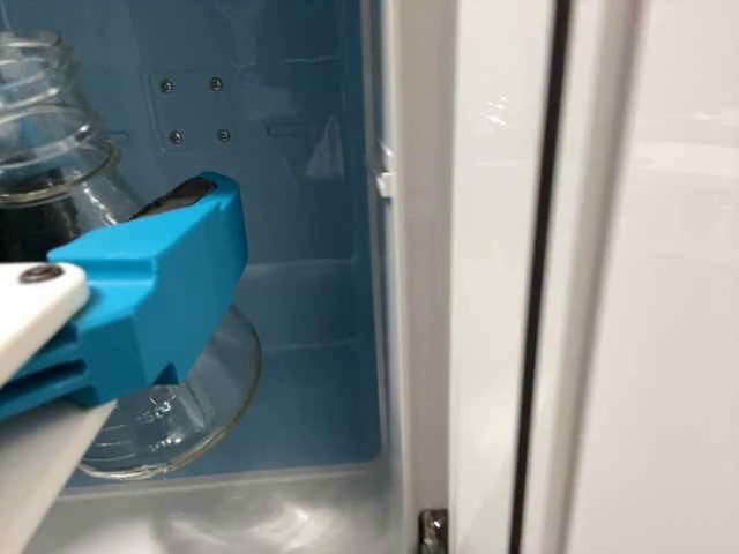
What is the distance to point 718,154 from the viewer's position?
0.078m

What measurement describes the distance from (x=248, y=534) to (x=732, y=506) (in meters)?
0.200

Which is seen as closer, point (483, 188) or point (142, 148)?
point (483, 188)

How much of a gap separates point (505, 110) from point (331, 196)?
0.765 ft

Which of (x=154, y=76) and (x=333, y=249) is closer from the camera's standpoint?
(x=154, y=76)

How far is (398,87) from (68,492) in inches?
10.23

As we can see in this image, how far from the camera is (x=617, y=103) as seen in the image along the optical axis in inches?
3.52

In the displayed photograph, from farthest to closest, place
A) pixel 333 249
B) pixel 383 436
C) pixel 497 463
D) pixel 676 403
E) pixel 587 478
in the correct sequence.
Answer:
pixel 333 249 → pixel 383 436 → pixel 497 463 → pixel 587 478 → pixel 676 403

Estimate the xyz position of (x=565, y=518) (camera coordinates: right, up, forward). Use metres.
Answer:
(0.049, -0.059, 0.124)

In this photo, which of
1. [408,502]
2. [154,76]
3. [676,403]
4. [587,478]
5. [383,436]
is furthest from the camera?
[154,76]

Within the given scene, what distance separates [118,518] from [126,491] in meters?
0.017

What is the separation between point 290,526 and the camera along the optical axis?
234mm

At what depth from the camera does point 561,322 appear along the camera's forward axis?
0.107 meters

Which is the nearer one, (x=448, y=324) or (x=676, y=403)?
(x=676, y=403)

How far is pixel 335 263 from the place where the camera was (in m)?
0.354

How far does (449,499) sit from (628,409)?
87 millimetres

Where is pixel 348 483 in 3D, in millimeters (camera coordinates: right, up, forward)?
(-8, -104, 255)

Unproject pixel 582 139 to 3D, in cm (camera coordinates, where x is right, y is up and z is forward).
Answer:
(4.0, 2.6, 9.4)

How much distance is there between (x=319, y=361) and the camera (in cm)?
35.7

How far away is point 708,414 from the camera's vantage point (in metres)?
0.088

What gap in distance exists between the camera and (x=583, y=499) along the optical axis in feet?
0.386

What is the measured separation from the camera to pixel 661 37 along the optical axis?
0.267ft
